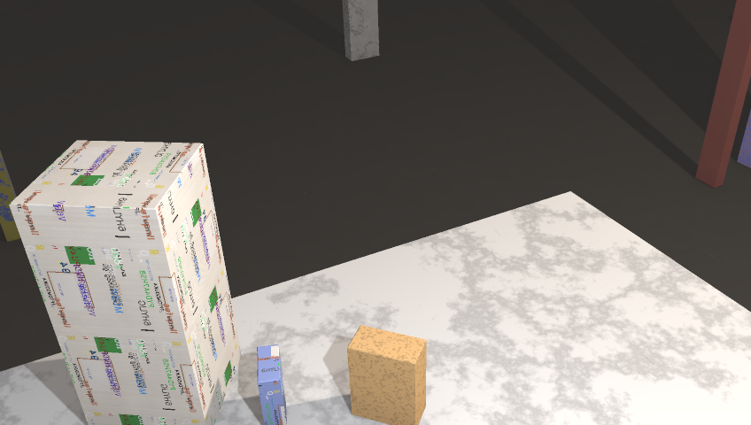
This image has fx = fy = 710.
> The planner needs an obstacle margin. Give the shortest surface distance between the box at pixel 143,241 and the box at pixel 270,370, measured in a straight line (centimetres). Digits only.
3.4
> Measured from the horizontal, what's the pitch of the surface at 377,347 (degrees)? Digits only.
0
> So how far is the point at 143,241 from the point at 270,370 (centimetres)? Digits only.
15.9
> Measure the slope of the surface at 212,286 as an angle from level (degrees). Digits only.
90
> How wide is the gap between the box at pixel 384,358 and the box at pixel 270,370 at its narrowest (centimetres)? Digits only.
5.6
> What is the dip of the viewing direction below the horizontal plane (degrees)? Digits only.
32
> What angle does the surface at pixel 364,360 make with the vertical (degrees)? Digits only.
0
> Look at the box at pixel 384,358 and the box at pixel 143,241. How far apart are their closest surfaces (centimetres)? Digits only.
11.6
